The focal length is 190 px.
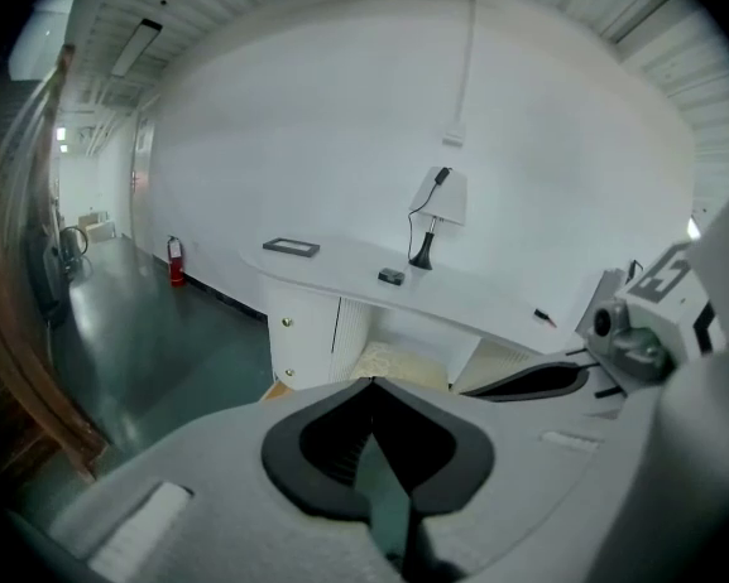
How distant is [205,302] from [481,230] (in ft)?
6.591

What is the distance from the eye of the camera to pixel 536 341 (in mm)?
345

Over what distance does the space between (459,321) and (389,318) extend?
0.637 metres

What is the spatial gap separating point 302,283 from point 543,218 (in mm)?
1020

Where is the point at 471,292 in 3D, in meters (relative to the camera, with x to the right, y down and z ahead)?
(0.353, 0.004, 0.573)

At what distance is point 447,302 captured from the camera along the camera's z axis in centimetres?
45.4

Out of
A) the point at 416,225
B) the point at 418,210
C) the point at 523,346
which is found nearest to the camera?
the point at 523,346

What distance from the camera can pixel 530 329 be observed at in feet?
1.295

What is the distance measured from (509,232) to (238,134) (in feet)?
5.436

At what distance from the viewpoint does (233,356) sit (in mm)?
1035

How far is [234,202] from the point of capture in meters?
1.061

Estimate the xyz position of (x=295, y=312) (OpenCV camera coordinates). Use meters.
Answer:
(-0.195, 0.059, 0.523)

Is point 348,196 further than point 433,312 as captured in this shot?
Yes

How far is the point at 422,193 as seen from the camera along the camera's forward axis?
0.588 metres

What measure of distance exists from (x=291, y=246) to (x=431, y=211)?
0.458 metres

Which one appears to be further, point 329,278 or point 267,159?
point 267,159

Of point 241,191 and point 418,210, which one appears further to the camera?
point 241,191

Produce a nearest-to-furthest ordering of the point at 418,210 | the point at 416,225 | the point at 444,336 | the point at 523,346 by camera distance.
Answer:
the point at 523,346
the point at 418,210
the point at 416,225
the point at 444,336

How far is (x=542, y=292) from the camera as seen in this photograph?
0.727m

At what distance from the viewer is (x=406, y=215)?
81.6 centimetres

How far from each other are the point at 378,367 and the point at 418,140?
959 mm

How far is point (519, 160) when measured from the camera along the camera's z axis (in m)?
0.581

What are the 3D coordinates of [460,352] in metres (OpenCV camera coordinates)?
(0.523, 0.342, 0.953)
